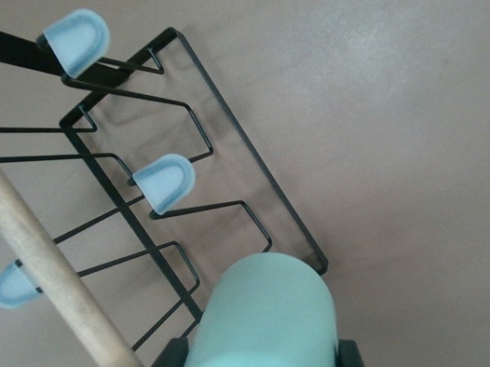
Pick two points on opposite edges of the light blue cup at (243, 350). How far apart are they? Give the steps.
Physical span ≈ 5.5 cm
Opposite edges: (190, 350), (335, 350)
Span in pixels = 335 - 190 = 145 px
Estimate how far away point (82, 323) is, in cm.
14.9
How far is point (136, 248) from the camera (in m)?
0.338
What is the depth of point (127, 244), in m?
0.339
